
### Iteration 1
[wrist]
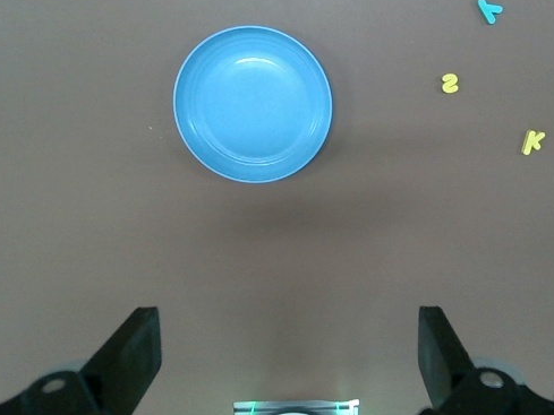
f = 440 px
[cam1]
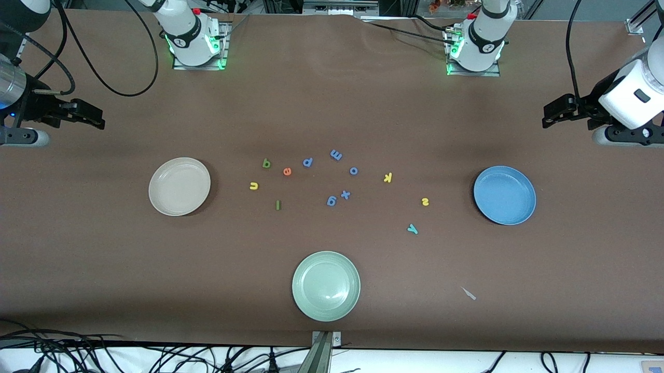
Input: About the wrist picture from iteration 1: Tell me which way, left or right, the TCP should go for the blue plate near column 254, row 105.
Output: left

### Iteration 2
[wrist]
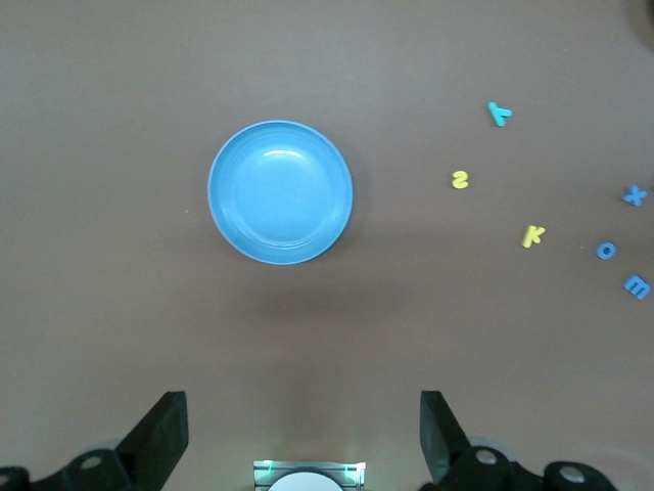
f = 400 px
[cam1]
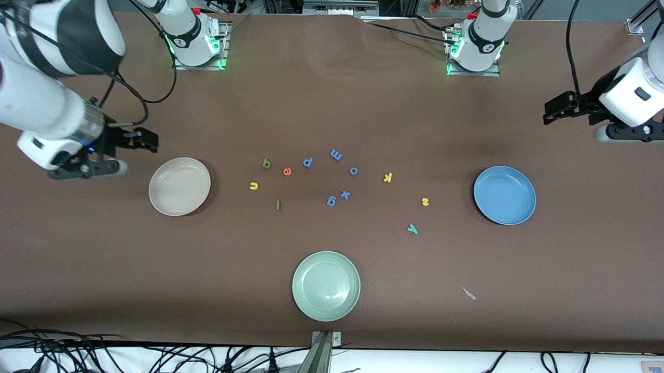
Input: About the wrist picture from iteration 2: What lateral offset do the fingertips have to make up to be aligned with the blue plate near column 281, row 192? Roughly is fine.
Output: left: 6 centimetres
